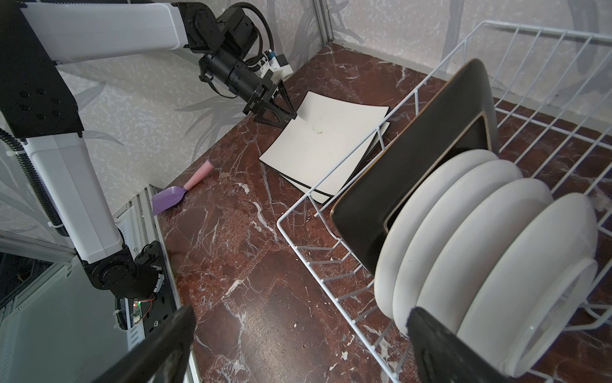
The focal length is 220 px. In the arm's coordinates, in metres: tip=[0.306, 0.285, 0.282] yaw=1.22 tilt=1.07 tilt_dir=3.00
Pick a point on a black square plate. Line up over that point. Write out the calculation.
Black square plate: at (413, 172)
Going straight down, the gripper lands at: (361, 331)
Gap right in the picture ≈ 0.082 m
Gap up in the picture ≈ 0.105 m
Picture right, in the arm's axes = (cos(yaw), sin(yaw)) = (cos(1.22), sin(1.22)) = (0.344, 0.939)
Picture up, in the arm's axes = (-sin(yaw), cos(yaw)) = (-0.939, 0.344)
Move = gap right × picture right + gap up × picture up = 0.082 × (0.344, 0.939) + 0.105 × (-0.939, 0.344) = (-0.070, 0.113) m
Goal = tip + move = (0.306, 0.285) + (-0.070, 0.113) = (0.236, 0.398) m
Length of the move = √((-0.070)² + 0.113²) = 0.133 m
Lined up before moving (within 0.02 m)? 0.133 ≥ 0.02, so no
